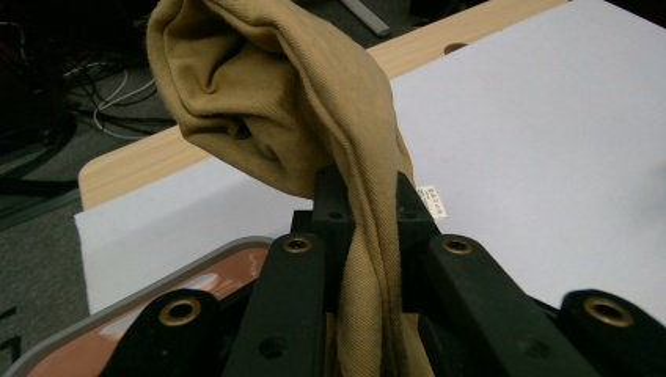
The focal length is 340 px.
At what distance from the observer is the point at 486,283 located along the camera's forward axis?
6.4 centimetres

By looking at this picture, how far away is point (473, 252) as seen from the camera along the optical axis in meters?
0.074

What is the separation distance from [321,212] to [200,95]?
0.060 meters

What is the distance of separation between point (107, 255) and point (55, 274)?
932 mm

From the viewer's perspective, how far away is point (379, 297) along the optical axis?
0.264 ft

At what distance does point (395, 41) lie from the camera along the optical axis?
53.3 centimetres

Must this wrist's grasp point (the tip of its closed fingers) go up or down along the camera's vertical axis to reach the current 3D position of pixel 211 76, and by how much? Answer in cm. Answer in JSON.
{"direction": "up", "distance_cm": 4.6}

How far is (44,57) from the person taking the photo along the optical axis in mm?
1411

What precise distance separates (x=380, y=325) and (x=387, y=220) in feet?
0.081

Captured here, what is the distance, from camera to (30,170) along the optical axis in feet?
3.983

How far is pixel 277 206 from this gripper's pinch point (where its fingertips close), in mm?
254

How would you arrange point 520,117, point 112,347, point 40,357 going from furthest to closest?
point 520,117 → point 112,347 → point 40,357

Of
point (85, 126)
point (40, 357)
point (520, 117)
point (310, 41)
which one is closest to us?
point (310, 41)

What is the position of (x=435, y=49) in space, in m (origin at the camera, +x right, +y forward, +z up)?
(0.157, 0.518, 0.213)

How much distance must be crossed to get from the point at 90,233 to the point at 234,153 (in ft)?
1.039

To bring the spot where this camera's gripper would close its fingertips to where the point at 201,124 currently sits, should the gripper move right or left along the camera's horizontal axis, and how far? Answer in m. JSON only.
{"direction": "left", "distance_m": 0.053}

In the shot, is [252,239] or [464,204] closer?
[252,239]

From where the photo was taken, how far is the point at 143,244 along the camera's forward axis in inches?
13.40

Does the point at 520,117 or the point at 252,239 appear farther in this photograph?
the point at 520,117

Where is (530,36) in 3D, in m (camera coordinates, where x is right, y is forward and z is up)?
(0.289, 0.496, 0.223)

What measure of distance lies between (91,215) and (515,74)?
54.1cm

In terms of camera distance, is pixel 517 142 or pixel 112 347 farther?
pixel 517 142

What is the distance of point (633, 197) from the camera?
0.343 m

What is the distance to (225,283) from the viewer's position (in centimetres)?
25.9

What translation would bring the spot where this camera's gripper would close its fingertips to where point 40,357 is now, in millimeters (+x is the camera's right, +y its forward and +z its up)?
(-189, 94, -96)

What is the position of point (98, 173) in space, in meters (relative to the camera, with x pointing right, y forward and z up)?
(-0.291, 0.419, 0.019)

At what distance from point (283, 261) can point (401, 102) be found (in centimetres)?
39.6
